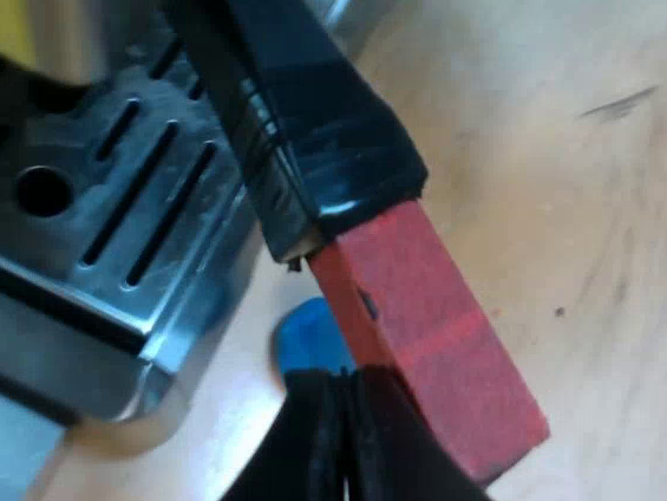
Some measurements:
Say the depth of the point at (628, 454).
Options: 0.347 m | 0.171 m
0.347 m
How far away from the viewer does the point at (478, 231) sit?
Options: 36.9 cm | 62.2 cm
36.9 cm
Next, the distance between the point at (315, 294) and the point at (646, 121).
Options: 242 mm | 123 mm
242 mm
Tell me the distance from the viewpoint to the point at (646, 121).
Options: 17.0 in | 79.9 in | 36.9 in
17.0 in
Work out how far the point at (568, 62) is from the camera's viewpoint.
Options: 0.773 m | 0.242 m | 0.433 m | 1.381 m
0.433 m
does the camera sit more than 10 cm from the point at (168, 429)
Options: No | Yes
Yes
